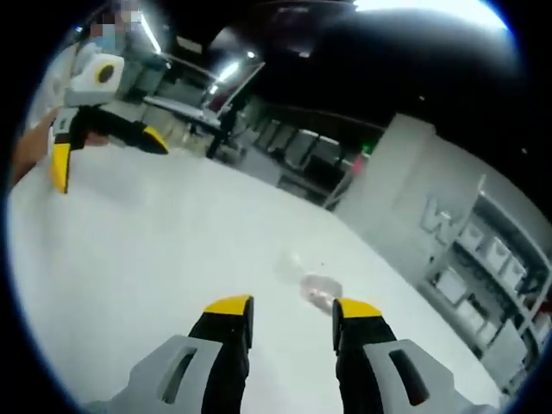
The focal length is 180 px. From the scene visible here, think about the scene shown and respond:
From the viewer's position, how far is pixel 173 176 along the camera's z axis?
339 mm

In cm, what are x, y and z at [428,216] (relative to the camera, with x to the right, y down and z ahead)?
(178.4, 2.7, 181.0)

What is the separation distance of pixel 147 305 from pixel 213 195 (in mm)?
300

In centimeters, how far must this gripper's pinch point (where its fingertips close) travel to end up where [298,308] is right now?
11.9

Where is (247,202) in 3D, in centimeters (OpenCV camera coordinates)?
(-10.2, -3.2, 46.1)

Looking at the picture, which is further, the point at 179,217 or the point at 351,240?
the point at 351,240

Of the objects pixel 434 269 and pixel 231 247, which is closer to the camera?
pixel 231 247

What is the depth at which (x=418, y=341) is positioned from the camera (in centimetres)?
26.5

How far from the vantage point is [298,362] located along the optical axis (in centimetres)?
14.2

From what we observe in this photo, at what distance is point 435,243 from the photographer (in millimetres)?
1669

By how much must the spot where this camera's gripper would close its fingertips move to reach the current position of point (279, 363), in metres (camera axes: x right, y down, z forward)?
(-0.018, 0.087, 0.005)

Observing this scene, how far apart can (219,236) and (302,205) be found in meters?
0.57

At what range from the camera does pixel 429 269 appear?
1.63 meters

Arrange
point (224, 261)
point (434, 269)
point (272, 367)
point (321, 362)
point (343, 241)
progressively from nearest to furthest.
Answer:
point (272, 367) < point (321, 362) < point (224, 261) < point (343, 241) < point (434, 269)

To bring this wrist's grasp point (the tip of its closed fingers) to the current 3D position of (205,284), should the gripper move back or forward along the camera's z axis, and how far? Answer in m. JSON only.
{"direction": "forward", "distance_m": 0.047}

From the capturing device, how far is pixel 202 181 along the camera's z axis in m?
0.41

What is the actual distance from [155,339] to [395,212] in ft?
8.27

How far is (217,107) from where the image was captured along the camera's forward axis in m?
0.49

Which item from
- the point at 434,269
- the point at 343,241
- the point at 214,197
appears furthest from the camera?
the point at 434,269

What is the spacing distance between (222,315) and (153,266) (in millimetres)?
121

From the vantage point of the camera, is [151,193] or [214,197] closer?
[151,193]

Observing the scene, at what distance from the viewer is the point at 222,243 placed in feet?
0.84

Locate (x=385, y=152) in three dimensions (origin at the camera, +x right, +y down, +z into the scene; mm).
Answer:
(1434, -909, 2267)

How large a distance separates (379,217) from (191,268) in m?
2.44

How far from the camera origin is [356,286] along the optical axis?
0.37 m

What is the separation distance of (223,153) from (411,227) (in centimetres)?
312.7

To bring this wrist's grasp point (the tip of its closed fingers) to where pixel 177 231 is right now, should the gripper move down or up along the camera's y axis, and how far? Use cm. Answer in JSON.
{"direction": "up", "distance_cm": 3.3}
